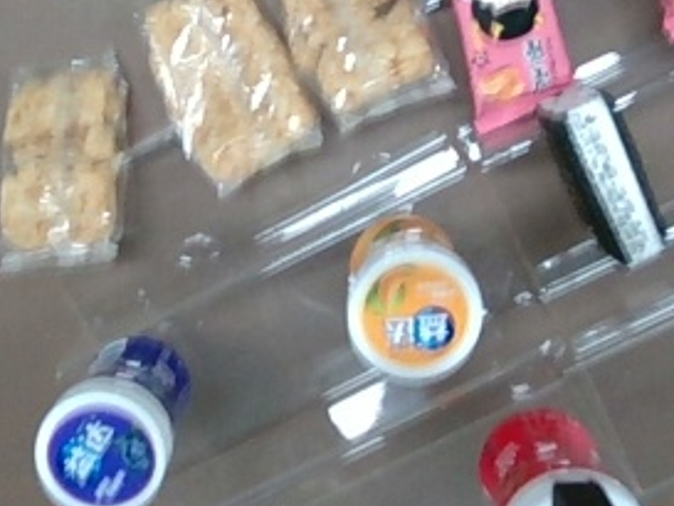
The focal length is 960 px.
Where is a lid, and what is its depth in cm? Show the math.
Pixel: (102, 445)
Opposite edges: (43, 419), (162, 479)
Size in pixels = √((162 - 43)² + (479 - 419)²) = 133 px
Physical size ≈ 5.5 cm
Depth = focal length × physical size / size in pixels = 960 × 5.5 / 133 = 39.7 cm
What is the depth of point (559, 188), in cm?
54.9
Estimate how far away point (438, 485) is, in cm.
41.8
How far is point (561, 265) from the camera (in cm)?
55.4
